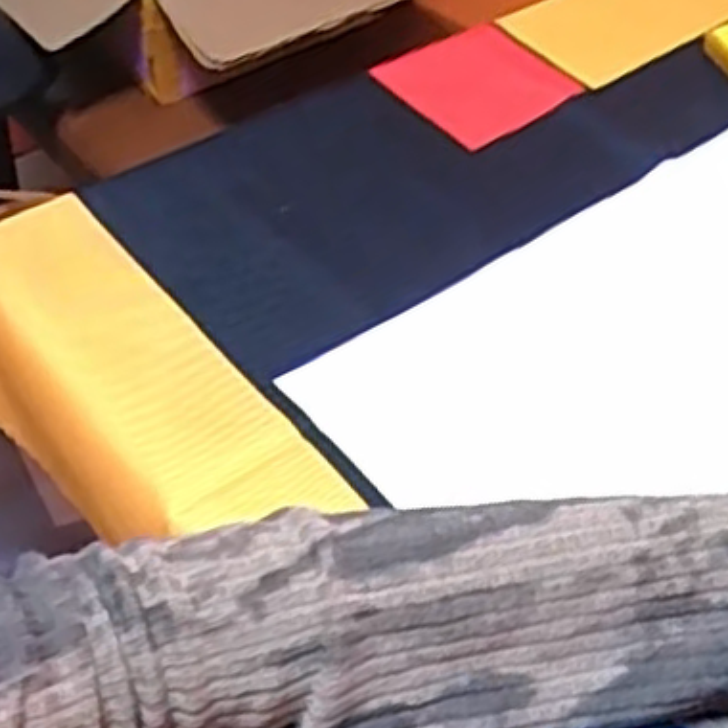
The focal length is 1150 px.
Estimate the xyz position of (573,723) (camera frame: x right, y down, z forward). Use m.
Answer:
(0.064, 0.110, 0.343)

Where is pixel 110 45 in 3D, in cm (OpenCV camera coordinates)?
(-23.5, -29.5, 110.2)

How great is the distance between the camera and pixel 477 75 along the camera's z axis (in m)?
0.608

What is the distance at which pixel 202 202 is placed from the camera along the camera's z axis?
0.556 metres

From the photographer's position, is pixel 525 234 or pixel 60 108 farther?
pixel 60 108

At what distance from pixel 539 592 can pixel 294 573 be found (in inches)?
2.86

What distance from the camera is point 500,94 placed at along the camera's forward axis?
59.8 centimetres

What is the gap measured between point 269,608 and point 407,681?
0.047 m

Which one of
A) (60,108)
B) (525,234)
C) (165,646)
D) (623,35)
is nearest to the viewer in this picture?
(165,646)

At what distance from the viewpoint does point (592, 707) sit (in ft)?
1.121

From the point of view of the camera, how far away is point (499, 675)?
13.44 inches

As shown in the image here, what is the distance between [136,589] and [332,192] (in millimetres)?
257

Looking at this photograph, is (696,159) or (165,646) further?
(696,159)

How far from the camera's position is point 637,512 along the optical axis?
341 mm

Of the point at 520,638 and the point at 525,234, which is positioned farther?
the point at 525,234

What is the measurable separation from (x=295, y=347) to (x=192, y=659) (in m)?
0.178

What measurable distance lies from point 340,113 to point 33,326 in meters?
0.190

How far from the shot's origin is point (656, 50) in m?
0.647

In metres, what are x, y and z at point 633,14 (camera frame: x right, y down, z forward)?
(0.154, -0.199, 0.661)

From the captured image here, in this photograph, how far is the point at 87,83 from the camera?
1.128 meters

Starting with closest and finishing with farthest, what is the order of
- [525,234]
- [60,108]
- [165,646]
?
[165,646] → [525,234] → [60,108]

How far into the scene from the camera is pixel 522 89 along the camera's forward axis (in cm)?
60.5

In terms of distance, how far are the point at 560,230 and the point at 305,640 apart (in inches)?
10.53
